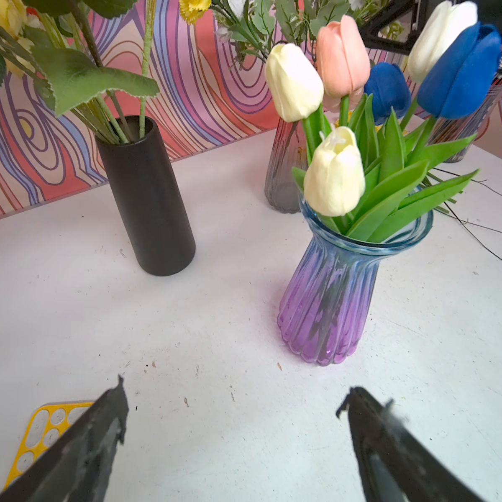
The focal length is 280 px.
I can touch the pink tulip with my fingertips by moving 7.3 cm right, 10.5 cm up and 15.4 cm forward.
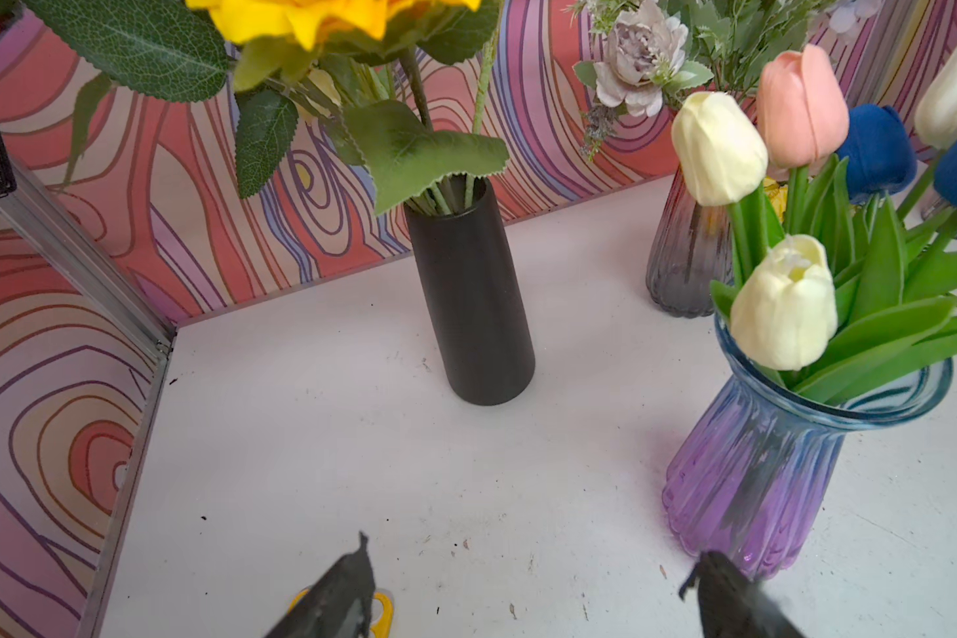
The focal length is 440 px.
I can touch the pink tulip with my fingertips by moving 11.3 cm right, 8.2 cm up and 13.6 cm forward.
